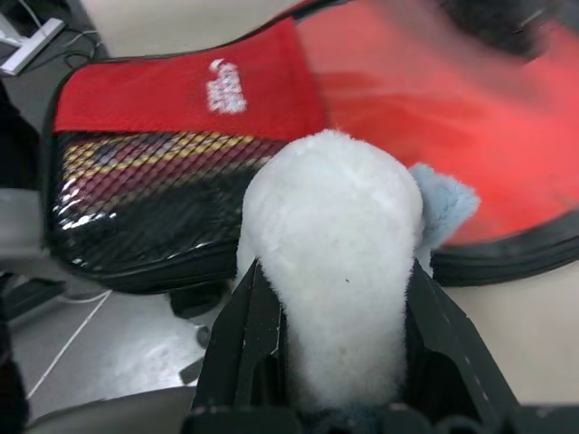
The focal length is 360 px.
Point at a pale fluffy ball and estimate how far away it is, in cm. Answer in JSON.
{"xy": [330, 245], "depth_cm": 6.8}
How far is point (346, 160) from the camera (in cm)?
7.6
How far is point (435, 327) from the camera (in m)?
0.063
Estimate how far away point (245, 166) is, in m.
0.146
